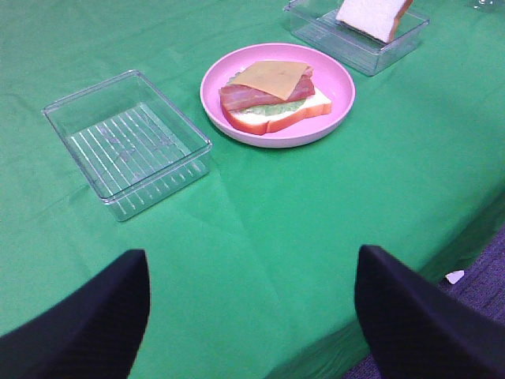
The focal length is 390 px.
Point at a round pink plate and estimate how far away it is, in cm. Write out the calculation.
Position in the image: (332, 78)
Opposite edges: (200, 95), (354, 95)
Apparent size = 354 - 200 = 154 px
Physical size ≈ 20.7 cm
Depth = focal length · physical size / apparent size = 390 · 20.7 / 154 = 52.4 cm
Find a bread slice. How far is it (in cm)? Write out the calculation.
Position in the image: (316, 104)
Opposite edges: (229, 123), (331, 102)
Apparent size = √((331 - 229)² + (123 - 102)²) = 104 px
Physical size ≈ 13.9 cm
Depth = focal length · physical size / apparent size = 390 · 13.9 / 104 = 52.1 cm
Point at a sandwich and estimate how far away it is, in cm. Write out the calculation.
Position in the image: (272, 95)
Opposite edges: (223, 111), (311, 81)
Apparent size = √((311 - 223)² + (111 - 81)²) = 93 px
Physical size ≈ 12.8 cm
Depth = focal length · physical size / apparent size = 390 · 12.8 / 93 = 53.7 cm
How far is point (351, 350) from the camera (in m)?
0.401
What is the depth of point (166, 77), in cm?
60.4
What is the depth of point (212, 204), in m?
0.444
